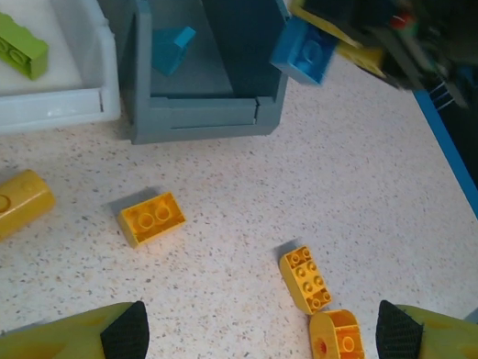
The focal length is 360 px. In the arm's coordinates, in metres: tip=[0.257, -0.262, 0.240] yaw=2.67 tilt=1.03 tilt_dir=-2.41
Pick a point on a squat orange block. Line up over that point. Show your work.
Squat orange block: pixel (151, 218)
Where the gripper would land: (110, 349)
Offset right in the picture ≈ 0.012 m
Offset up in the picture ≈ 0.103 m
Picture right, in the arm's axes = (cos(yaw), sin(yaw)) = (cos(2.67), sin(2.67)) = (-0.891, 0.454)
Picture up, in the arm's axes = (-sin(yaw), cos(yaw)) = (-0.454, -0.891)
Move = offset right · picture right + offset up · picture up = 0.012 · (-0.891, 0.454) + 0.103 · (-0.454, -0.891) = (-0.057, -0.086) m
Goal = tip + move = (0.257, -0.262) + (-0.057, -0.086) = (0.200, -0.348) m
Distance to move = √((-0.057)² + (-0.086)²) = 0.103 m
Lined up before moving (within 0.02 m)? 0.103 ≥ 0.02, so no
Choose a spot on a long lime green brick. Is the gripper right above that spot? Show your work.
Long lime green brick: pixel (6, 36)
Where the gripper would land: (110, 349)
Offset right in the picture ≈ -0.127 m
Offset up in the picture ≈ 0.228 m
Picture right, in the arm's axes = (cos(yaw), sin(yaw)) = (cos(2.67), sin(2.67)) = (-0.891, 0.454)
Picture up, in the arm's axes = (-sin(yaw), cos(yaw)) = (-0.454, -0.891)
Move = offset right · picture right + offset up · picture up = -0.127 · (-0.891, 0.454) + 0.228 · (-0.454, -0.891) = (0.010, -0.261) m
Goal = tip + move = (0.257, -0.262) + (0.010, -0.261) = (0.267, -0.523) m
Distance to move = √(0.010² + (-0.261)²) = 0.261 m
Lined up (within 0.02 m)? 0.261 ≥ 0.02, so no
